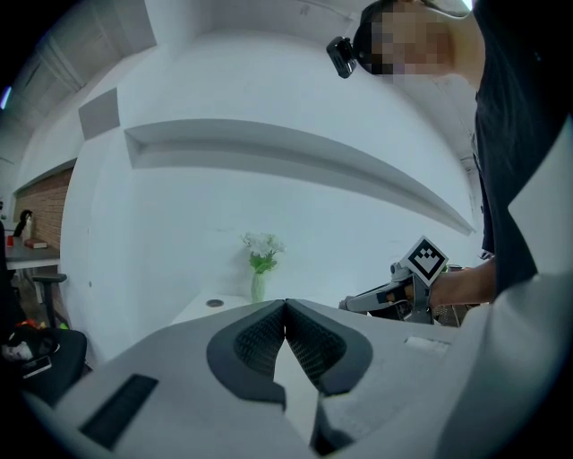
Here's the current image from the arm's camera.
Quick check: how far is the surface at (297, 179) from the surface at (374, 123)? Around 65.0 cm, point to point.
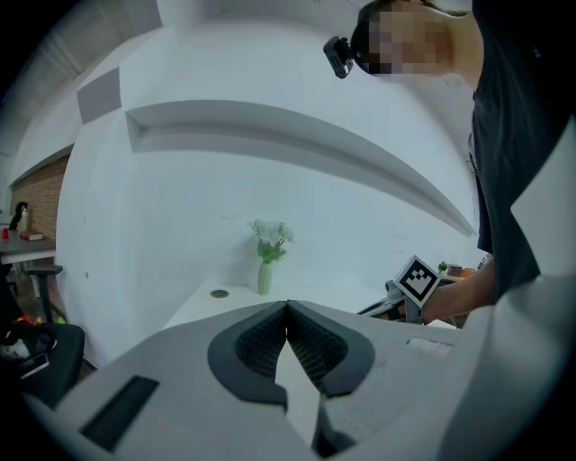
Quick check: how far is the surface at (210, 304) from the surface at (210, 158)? Around 59.7 cm, point to point.
